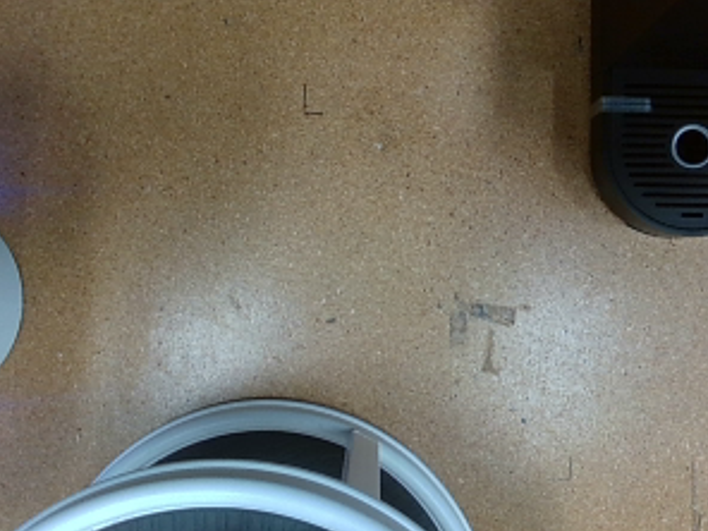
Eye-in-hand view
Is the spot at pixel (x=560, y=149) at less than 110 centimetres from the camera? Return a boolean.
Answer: True
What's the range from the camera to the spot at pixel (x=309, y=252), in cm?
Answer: 51.1 centimetres
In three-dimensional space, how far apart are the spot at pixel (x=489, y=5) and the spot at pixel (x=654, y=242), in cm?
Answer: 19.9 centimetres
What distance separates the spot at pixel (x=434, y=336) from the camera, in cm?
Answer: 50.7 centimetres
